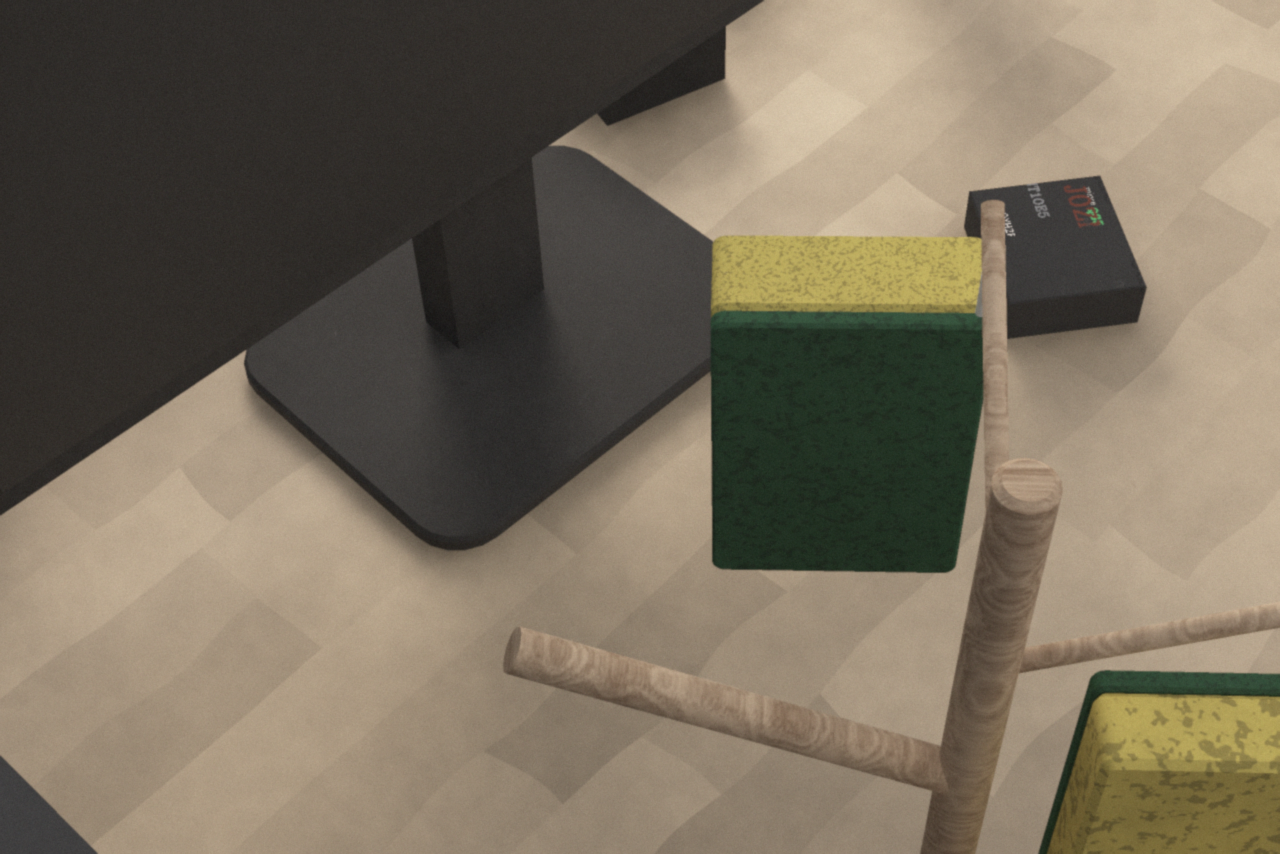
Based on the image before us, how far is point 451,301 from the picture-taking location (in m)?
0.905

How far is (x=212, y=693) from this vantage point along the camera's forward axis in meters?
0.827

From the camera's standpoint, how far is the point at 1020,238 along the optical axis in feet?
3.098

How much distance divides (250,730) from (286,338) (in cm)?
21.0

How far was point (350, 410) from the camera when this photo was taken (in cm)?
91.0

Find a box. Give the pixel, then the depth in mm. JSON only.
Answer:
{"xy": [1063, 257], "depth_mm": 936}

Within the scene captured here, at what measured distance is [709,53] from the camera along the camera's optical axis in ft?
3.413

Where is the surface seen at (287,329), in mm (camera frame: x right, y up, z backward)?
(-171, 47, -942)

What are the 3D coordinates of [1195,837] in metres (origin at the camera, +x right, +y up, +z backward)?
(0.139, -0.103, -0.488)

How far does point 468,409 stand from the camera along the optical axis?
0.908 metres

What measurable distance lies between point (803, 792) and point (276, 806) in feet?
0.705

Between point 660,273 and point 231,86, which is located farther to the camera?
point 660,273

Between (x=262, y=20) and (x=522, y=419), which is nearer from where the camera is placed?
(x=262, y=20)

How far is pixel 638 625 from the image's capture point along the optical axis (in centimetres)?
84.3

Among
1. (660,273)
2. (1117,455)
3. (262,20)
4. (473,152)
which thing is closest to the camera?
(262,20)

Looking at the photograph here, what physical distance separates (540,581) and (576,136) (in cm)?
28.5

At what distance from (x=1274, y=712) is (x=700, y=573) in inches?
16.16

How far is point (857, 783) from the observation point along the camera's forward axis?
0.793 meters
